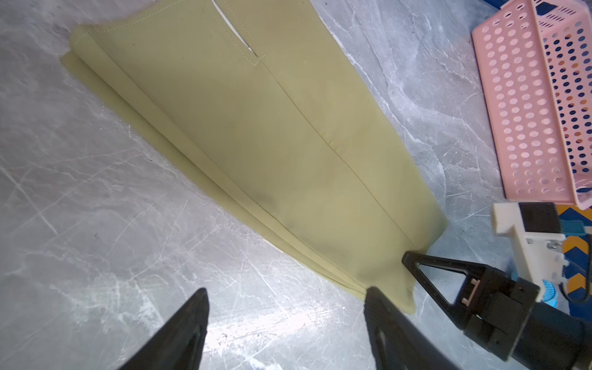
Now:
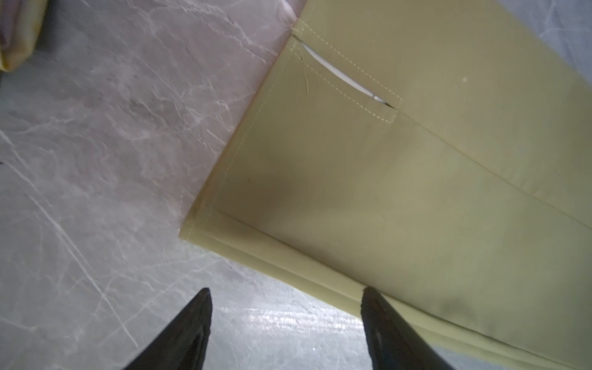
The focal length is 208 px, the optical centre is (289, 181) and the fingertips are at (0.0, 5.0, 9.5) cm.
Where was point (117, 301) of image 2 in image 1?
[34, 190]
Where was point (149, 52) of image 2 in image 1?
out of view
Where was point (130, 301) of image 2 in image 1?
[48, 190]
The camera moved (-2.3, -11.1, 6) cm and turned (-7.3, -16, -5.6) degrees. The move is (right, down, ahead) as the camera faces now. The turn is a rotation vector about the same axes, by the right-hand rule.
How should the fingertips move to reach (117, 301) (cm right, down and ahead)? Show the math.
Same point in image 1: (34, 190)
Lens distortion: small
Corrected for the turn = (34, 190) rotated by (7.3, 16, 5.6) degrees = (144, 147)
Parallax in y = 147 - 301 = -154 px
Pixels from centre = 147 - 181 = -34 px
Depth = (focal length * move down - pixels from centre * move ahead) / parallax = (208 * (-11.1) - (-34) * 6) / (-154) = (-2308.8 - (-204)) / (-154) = -2104.8 / (-154) = 13.7 cm
Right of the camera ≈ -11.4 cm
Down from the camera ≈ 7.4 cm
From the fingertips = (right, down, depth) - fingertips = (-11.4, 7.4, 13.7) - (0.0, 5.0, 9.5) = (-11.4, 2.4, 4.2) cm
Between the fingers? no
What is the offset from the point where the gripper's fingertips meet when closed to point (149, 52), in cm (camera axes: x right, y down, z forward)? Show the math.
Same point in image 1: out of view, so can't triangulate
Depth by eye ≈ 13.9 cm
Right of the camera ≈ -9.4 cm
Down from the camera ≈ -8.1 cm
From the fingertips = (right, down, depth) - fingertips = (-9.4, -8.1, 13.9) - (0.0, 5.0, 9.5) = (-9.4, -13.1, 4.4) cm
Between the fingers? no
